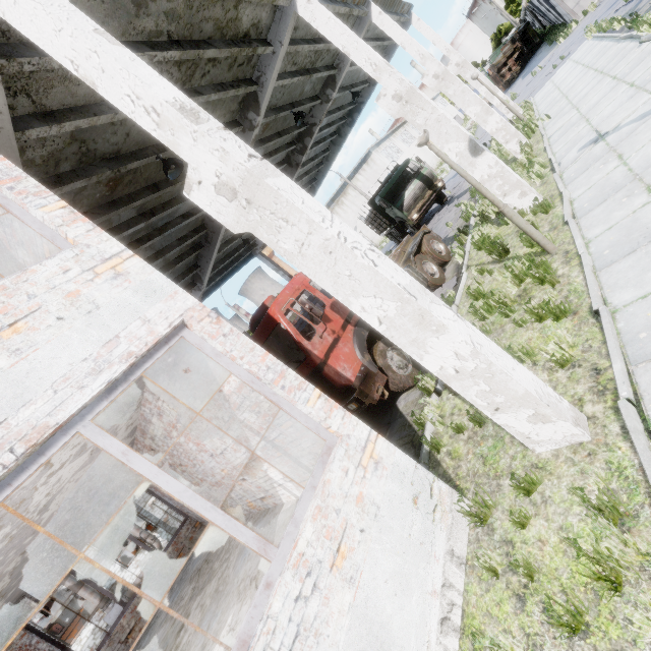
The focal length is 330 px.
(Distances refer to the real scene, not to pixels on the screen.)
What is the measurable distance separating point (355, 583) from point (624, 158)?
846 centimetres

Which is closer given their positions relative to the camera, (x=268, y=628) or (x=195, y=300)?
(x=268, y=628)

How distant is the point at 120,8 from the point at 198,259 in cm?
1021

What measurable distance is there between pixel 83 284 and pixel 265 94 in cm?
856

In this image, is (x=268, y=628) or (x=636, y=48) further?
(x=636, y=48)

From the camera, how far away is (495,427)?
14.9 feet

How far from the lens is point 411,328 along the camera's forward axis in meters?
3.35

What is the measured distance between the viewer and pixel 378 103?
8.23m

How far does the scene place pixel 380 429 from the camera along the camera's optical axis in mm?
7570

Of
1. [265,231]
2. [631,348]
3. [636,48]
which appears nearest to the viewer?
[265,231]

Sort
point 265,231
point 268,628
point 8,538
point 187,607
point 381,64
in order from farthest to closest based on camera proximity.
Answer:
point 381,64
point 187,607
point 8,538
point 265,231
point 268,628

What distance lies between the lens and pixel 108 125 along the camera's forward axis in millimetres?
6227

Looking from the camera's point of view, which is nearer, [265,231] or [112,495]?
[265,231]

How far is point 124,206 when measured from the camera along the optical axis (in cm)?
791

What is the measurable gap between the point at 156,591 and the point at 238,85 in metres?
14.6

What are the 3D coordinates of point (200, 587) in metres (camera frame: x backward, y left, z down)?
(-7.20, 2.76, 5.79)

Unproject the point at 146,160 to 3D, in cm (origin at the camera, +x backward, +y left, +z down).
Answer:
(-739, 405, -375)

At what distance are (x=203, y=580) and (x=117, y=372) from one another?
6969 millimetres

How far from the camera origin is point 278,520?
5.82 metres

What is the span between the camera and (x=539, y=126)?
12570 mm

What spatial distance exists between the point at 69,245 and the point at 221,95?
6.57 metres

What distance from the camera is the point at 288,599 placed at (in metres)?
2.68

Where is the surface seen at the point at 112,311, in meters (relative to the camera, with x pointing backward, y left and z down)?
(-3.21, 2.10, -0.14)
